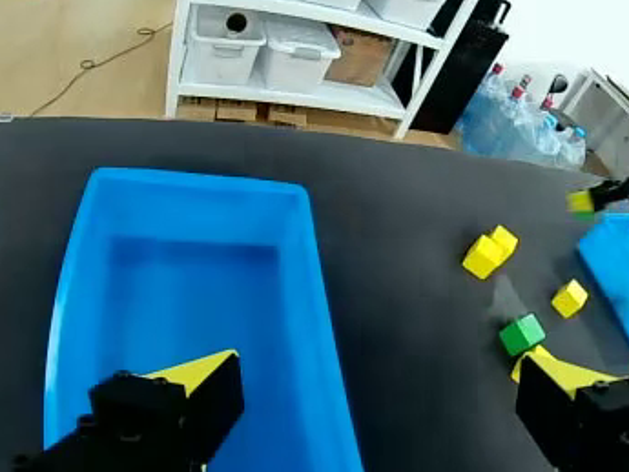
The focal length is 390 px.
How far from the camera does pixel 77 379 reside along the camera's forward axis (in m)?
0.197

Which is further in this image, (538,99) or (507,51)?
(538,99)

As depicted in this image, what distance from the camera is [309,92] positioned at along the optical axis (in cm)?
161.3

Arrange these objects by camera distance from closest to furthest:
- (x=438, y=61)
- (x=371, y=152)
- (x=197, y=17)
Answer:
(x=371, y=152)
(x=197, y=17)
(x=438, y=61)

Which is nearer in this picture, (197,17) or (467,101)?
(197,17)

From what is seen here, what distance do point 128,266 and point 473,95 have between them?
2.031 meters

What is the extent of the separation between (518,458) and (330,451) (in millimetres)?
195

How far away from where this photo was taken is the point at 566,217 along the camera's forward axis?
0.533 meters

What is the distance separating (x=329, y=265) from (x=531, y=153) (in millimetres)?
1672

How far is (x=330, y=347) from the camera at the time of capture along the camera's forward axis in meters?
0.225

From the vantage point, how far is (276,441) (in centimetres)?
23.9

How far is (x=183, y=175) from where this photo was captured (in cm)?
27.5

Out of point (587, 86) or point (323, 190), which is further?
point (587, 86)

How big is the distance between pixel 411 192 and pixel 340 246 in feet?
0.452

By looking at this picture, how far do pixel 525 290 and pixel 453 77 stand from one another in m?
1.646

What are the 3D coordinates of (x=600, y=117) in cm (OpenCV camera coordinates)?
(220.4, -92.7, 228.2)

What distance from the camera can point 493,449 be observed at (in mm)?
268

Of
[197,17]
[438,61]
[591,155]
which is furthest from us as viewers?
[591,155]

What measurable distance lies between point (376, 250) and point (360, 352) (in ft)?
0.370

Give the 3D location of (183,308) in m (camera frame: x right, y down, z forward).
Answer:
(-0.103, 0.056, 0.282)

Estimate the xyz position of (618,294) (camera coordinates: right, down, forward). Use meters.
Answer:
(0.418, 0.089, 0.408)

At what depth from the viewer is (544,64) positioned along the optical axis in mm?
2002

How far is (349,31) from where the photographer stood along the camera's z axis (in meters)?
1.546
